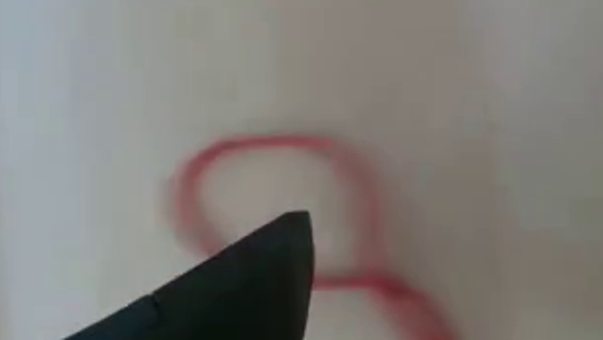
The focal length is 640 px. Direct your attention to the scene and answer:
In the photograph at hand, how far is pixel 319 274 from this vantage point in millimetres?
136

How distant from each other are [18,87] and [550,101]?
126 mm

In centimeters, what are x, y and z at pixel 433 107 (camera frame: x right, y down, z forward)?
(2.6, -1.2, 12.1)

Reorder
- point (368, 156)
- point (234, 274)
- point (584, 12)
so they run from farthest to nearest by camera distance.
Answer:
point (368, 156) → point (584, 12) → point (234, 274)

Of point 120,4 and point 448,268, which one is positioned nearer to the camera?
point 448,268

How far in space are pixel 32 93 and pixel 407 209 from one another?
0.319 ft

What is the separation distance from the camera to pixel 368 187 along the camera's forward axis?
129 millimetres

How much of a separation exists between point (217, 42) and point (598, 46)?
0.261 ft

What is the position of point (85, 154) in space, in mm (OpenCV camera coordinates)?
(-49, -4, 161)

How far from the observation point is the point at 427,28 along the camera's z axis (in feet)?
0.394

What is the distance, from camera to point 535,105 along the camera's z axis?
0.368 ft

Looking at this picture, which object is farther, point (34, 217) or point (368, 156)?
point (34, 217)

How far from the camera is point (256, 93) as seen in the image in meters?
0.139

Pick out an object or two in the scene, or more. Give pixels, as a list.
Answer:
- red rubber band (419, 321)

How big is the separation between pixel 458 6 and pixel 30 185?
112mm

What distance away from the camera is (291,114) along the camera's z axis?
13.5cm

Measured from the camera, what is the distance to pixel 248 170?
0.141 metres

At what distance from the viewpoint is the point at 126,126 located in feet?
0.508
